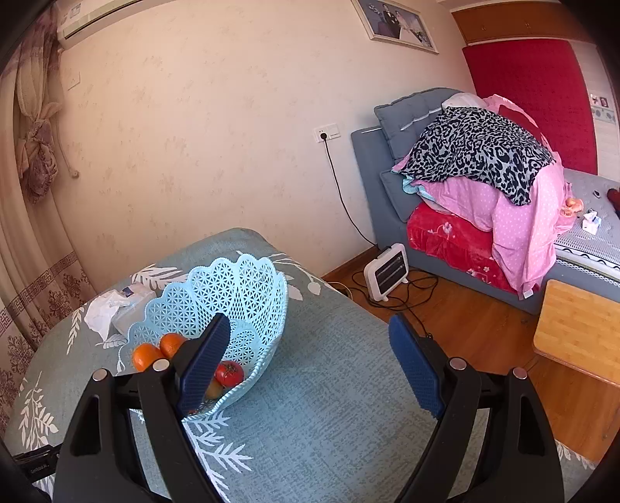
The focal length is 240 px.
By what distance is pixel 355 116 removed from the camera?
1.337 meters

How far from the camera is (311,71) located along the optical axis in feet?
3.671

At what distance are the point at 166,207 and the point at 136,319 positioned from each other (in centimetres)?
86.0

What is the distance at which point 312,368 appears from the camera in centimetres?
18.5

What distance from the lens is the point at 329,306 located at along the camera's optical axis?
0.250 metres

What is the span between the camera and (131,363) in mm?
191

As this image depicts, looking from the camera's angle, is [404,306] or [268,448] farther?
[404,306]

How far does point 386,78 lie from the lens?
1.367m

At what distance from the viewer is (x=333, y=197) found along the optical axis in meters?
1.419

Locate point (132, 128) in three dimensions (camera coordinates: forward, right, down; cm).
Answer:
(79.1, -83.1, -60.1)

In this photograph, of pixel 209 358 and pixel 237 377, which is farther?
pixel 237 377

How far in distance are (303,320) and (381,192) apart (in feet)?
4.317

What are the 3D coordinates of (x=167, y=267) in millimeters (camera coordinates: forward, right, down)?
(478, -319, 30)

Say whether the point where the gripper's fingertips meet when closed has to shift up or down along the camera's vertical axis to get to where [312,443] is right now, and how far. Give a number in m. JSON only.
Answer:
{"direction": "down", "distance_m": 0.095}

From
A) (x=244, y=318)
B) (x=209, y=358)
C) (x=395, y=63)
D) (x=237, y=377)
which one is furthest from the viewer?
(x=395, y=63)

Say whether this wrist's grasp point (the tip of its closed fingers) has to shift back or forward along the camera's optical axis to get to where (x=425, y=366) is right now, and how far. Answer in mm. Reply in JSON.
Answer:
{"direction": "back", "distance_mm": 58}

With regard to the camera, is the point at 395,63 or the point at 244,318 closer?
the point at 244,318

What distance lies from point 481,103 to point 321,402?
2.362 metres

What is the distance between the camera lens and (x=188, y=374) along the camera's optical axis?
0.068 meters

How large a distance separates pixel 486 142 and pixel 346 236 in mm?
1030

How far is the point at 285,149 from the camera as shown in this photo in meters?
1.198

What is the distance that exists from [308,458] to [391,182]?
137.2cm

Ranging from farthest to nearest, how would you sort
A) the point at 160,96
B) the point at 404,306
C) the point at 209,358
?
the point at 404,306 > the point at 160,96 > the point at 209,358

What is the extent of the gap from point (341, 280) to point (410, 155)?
90.6cm

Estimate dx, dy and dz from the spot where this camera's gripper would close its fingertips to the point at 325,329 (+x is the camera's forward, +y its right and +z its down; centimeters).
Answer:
(9.2, 1.6, 3.6)

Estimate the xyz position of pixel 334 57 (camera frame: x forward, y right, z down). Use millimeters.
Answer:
(1151, 179, -1278)

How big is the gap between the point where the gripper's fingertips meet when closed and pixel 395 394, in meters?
0.087
